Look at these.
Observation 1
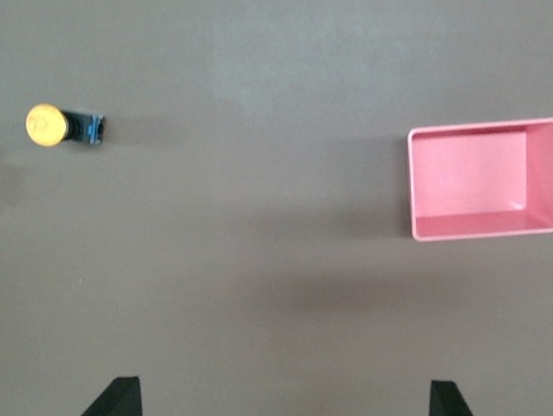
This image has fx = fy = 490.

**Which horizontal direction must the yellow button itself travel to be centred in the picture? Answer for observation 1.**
right

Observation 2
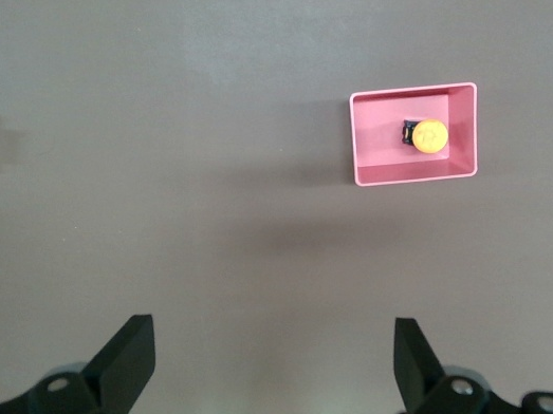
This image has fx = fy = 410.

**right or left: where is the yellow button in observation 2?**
right

